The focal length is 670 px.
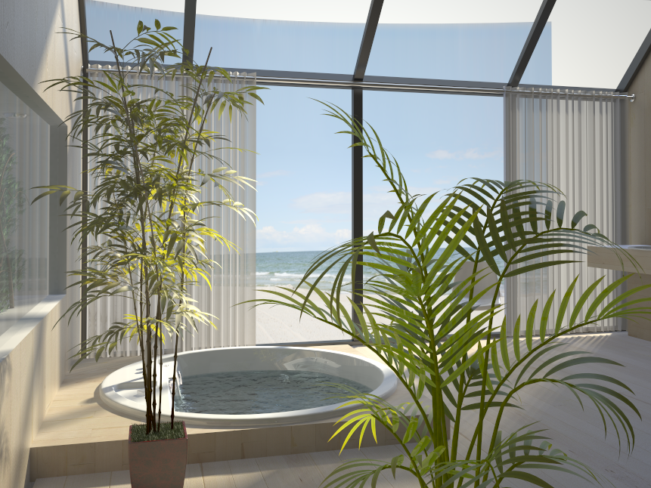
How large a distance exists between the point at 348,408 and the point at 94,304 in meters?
2.34

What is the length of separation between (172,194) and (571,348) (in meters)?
3.91

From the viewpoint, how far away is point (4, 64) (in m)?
2.21

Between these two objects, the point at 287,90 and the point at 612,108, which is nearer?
the point at 612,108

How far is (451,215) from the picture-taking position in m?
1.70

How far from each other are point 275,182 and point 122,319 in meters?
10.9

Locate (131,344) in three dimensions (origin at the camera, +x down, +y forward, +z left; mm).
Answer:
(713, 4841, 1389)

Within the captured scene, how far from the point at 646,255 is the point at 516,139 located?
135 centimetres

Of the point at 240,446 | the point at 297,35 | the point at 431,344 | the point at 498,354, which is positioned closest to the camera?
the point at 431,344

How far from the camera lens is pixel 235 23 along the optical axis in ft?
49.6

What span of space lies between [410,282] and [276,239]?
47.3 ft

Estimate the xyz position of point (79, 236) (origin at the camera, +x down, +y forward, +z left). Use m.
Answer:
(-0.05, 4.56, 1.68)

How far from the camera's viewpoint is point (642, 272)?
5036mm

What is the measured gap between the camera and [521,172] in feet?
18.3

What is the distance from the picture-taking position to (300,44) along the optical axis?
15.4 m

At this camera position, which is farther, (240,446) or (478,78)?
(478,78)

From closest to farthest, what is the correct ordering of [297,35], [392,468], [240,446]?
[392,468]
[240,446]
[297,35]

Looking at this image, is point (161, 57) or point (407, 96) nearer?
point (161, 57)

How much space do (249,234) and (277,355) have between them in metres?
1.00

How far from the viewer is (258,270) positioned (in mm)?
15527

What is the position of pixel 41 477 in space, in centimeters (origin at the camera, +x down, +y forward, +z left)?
(93, 274, 113)

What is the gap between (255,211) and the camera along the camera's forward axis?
16.3 ft

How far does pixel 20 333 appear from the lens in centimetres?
264
